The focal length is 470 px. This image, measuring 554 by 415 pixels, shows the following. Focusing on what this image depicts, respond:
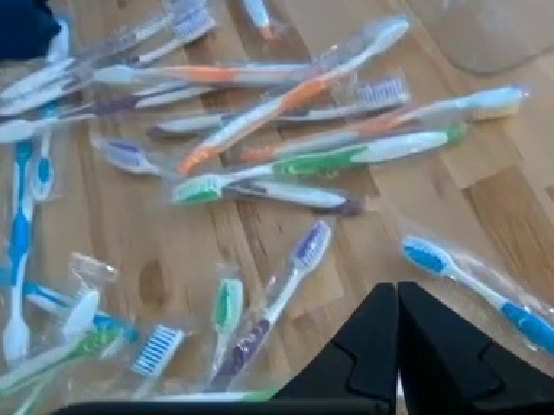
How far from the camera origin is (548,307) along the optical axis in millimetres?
225

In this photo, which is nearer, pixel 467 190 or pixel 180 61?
pixel 467 190

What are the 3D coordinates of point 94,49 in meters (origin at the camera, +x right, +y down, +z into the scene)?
(-0.144, -0.127, 0.410)

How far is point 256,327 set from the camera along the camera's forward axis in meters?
0.261

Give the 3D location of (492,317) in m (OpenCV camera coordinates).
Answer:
(0.113, 0.058, 0.231)

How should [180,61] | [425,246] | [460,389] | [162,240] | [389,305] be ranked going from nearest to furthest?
[460,389] < [389,305] < [425,246] < [162,240] < [180,61]

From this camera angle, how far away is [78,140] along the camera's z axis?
1.232 feet

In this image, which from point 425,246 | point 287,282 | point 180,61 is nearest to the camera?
point 425,246

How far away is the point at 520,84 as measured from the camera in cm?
28.8

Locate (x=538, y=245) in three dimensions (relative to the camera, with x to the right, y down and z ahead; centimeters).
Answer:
(14.6, 2.1, 24.1)

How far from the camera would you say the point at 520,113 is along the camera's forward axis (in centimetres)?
27.9

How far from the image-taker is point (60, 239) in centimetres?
34.2

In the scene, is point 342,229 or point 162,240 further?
point 162,240

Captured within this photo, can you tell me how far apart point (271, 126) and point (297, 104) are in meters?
0.023

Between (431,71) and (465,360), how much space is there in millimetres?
287

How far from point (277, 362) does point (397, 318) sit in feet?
0.624

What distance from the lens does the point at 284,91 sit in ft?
1.052

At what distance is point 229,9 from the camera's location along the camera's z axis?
0.399 metres

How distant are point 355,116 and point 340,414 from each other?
293 millimetres

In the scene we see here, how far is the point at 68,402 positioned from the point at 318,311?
0.489ft

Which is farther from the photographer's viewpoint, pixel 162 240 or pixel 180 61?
pixel 180 61

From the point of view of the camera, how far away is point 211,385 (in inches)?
9.97

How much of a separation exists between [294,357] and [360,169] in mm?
121
